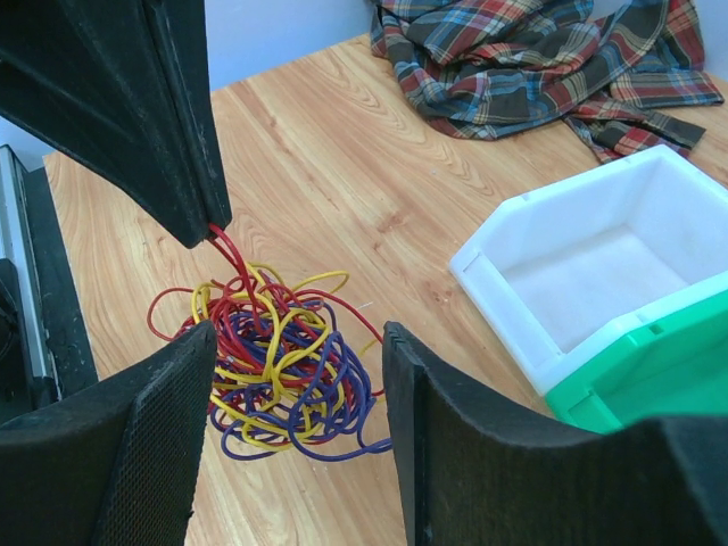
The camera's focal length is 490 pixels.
### Find the distance between the point at 652,134 and the camera.
roughly 49.9 centimeters

### Find the distance between the point at 102,503 and the camera.
roughly 6.8 centimeters

### Find the distance between the point at 470,130 and the camera.
roughly 52.3 centimeters

### Find the distance between the point at 592,58 and the camera.
roughly 54.3 centimeters

### Find the distance between the point at 688,243 and the camera.
roughly 39.2 centimeters

### Find the distance between the point at 265,515 and the camera.
roughly 30.9 centimeters

### Estimate depth: the point at 576,60.
roughly 52.8 centimeters

### Judging from the image, how far is the point at 576,60 from the point at 102,503?
roughly 58.6 centimeters

